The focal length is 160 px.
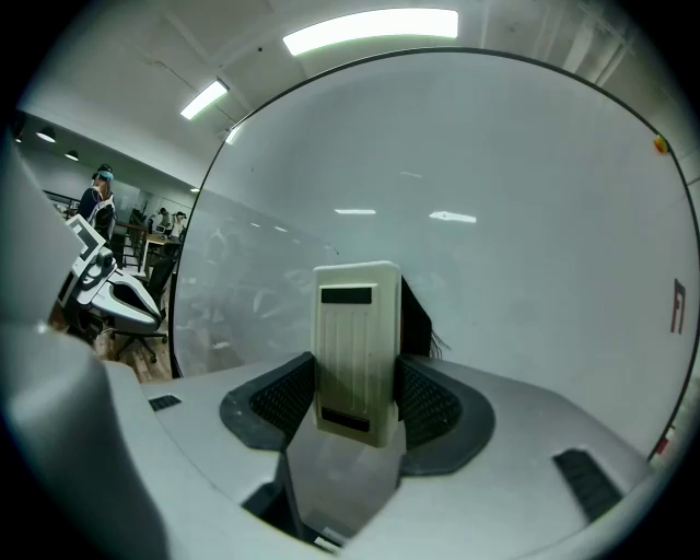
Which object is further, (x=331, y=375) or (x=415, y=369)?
(x=331, y=375)

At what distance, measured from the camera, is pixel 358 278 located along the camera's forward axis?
94mm

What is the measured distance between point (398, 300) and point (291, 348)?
0.12 meters

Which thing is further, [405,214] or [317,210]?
[317,210]

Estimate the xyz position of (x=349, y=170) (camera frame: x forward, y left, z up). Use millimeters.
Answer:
(147, 1, 104)

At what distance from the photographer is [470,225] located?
0.320 ft

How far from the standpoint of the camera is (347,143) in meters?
0.15

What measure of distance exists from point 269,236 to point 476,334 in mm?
221

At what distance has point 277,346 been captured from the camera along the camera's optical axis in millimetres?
159

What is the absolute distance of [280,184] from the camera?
0.19 m

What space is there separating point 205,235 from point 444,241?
0.46m

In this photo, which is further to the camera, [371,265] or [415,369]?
[371,265]

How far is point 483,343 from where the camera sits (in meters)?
0.09

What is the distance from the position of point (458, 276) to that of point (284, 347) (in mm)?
167

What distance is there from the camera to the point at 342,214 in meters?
0.14

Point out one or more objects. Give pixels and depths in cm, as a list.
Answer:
- eraser (354,349): 8.8 cm

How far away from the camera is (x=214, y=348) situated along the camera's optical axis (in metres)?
0.23

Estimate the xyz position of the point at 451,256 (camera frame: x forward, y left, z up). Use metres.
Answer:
(0.102, -0.068, 0.013)
